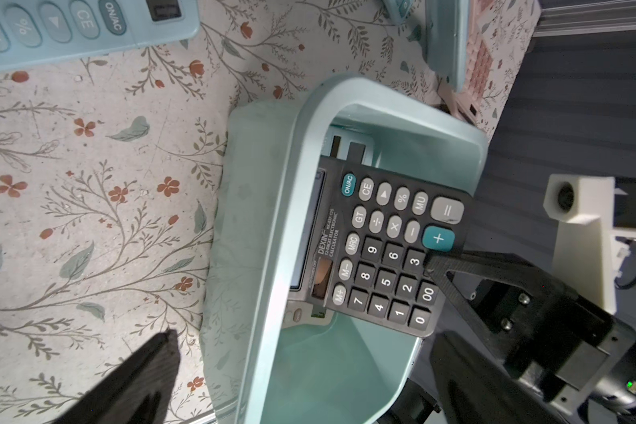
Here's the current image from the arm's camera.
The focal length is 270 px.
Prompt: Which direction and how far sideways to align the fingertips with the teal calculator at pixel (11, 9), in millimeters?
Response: 148 millimeters left.

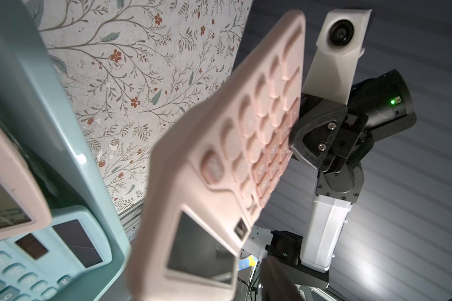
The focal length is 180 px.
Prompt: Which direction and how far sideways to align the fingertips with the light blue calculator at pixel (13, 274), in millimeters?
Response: 167 millimeters left.

